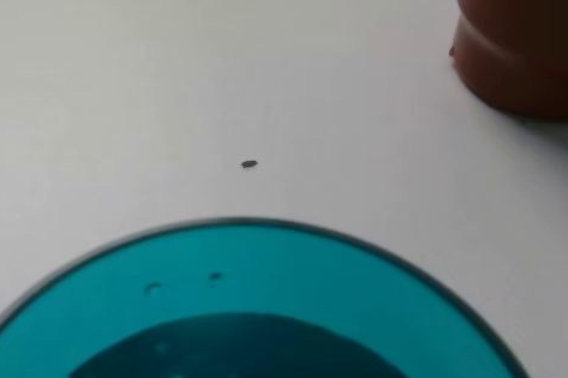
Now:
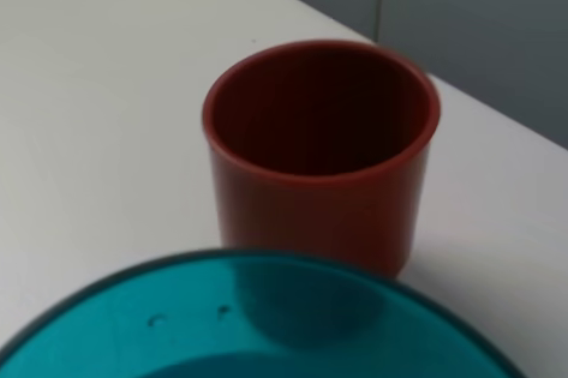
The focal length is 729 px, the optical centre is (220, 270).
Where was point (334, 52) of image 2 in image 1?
out of view
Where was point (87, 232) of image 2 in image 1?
out of view
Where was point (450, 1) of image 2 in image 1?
out of view
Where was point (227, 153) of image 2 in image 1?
out of view
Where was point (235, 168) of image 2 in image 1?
out of view
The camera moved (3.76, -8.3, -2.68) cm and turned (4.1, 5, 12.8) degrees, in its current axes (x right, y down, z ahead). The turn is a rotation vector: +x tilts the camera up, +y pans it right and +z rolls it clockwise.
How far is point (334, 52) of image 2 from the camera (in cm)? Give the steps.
Same point in image 1: out of view, so can't triangulate
Depth by eye ≈ 28.2 cm
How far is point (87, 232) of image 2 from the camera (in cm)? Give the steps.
Same point in image 1: out of view, so can't triangulate
Depth by eye ≈ 34.5 cm
